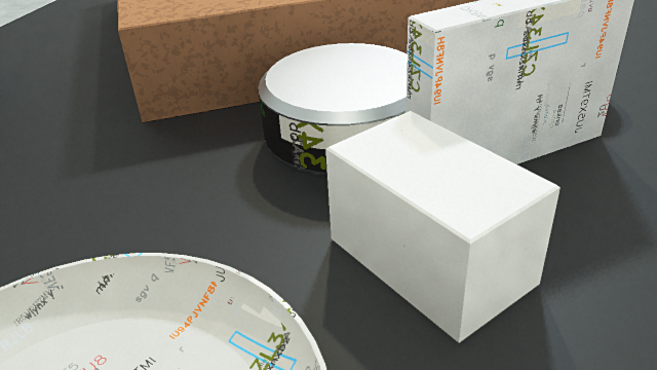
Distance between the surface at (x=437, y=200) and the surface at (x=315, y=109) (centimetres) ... 9.3
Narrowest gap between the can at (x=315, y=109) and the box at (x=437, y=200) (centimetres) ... 2.1
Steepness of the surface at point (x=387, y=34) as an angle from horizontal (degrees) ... 90
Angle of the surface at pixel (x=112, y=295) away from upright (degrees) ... 63
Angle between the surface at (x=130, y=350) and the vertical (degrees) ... 90
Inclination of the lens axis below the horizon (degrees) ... 35
